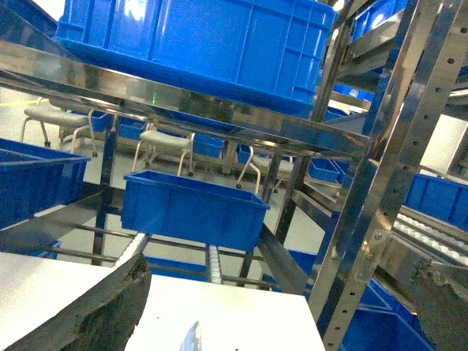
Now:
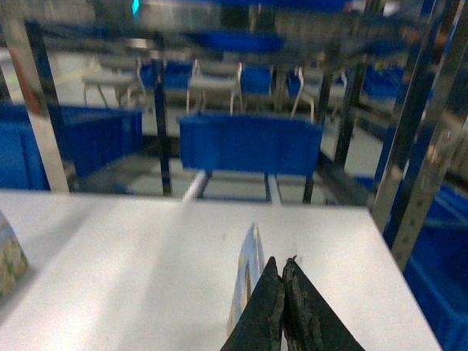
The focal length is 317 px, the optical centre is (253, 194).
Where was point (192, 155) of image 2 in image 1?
[134, 215]
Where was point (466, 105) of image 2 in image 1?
[395, 210]
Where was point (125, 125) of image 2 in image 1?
[66, 170]
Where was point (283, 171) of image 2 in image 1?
[226, 243]
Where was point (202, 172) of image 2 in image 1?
[142, 236]
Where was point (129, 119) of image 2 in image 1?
[71, 165]
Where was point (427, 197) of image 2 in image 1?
[359, 288]
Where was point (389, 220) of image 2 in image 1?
[324, 305]
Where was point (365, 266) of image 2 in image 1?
out of view
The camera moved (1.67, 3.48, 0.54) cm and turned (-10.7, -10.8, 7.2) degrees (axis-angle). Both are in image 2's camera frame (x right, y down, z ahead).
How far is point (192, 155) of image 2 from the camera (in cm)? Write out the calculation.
Same point in image 1: (134, 215)
Lens distortion: small
Without the rotation = (134, 215) rotated by (10.7, 10.8, -7.2) degrees = (198, 166)
Parallax in y = 166 - 155 = 11 px
Pixels from centre = 166 - 194 = -28 px
Depth = (focal length * move down - pixels from centre * move ahead) / parallax = (317 * 3.48 - (-28) * 0.54) / 11 = (1103.16 - (-15.12)) / 11 = 1118.28 / 11 = 101.7 cm
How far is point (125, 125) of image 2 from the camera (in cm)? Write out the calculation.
Same point in image 1: (66, 170)
Lens distortion: small
Without the rotation = (66, 170) rotated by (10.7, 10.8, -7.2) degrees = (131, 133)
Parallax in y = 133 - 125 = 8 px, too small to triangulate
Depth by eye ~ 111.4 cm
